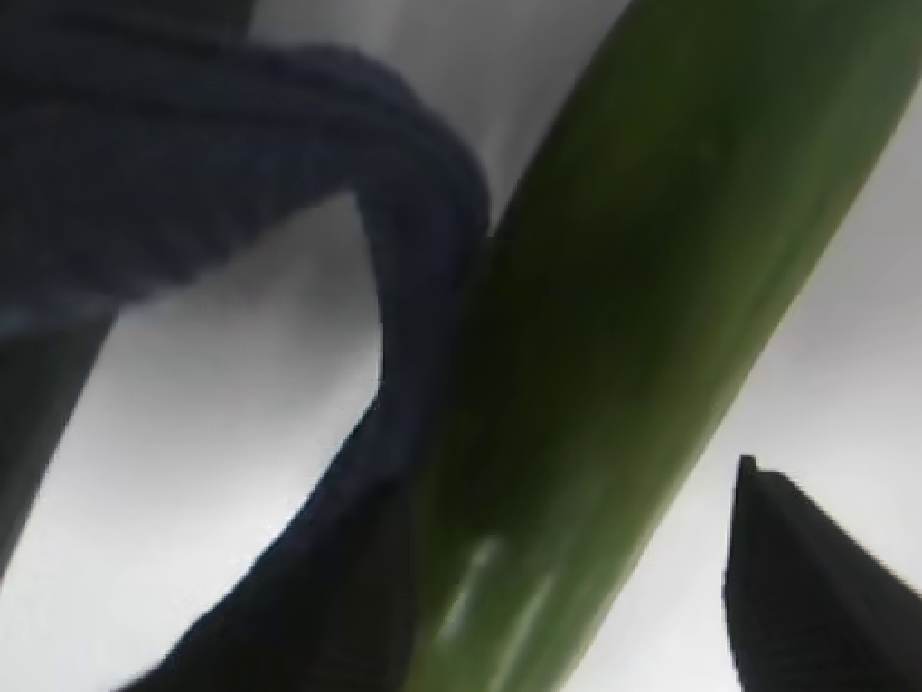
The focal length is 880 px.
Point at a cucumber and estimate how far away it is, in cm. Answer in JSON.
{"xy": [722, 132], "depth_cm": 11.8}
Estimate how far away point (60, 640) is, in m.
0.200
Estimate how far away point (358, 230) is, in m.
0.168
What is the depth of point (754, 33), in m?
0.116
